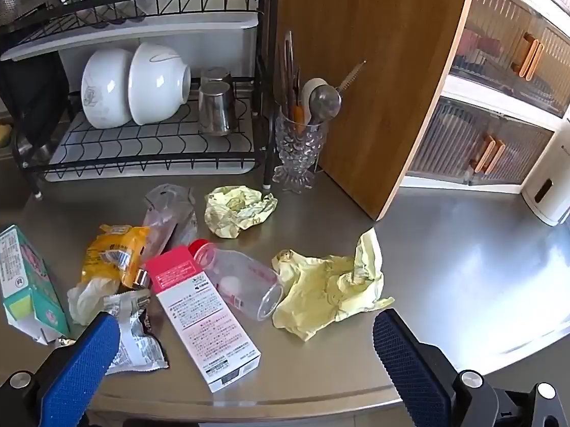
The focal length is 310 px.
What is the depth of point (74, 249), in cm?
41.4
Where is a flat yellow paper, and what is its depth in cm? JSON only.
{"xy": [326, 291], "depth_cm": 34.3}
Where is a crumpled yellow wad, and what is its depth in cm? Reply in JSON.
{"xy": [240, 207], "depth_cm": 41.3}
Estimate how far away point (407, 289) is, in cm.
38.5
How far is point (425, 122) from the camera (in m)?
0.310
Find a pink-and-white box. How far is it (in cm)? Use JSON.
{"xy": [207, 316], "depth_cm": 30.1}
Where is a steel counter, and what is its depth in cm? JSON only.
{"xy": [474, 260], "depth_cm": 41.5}
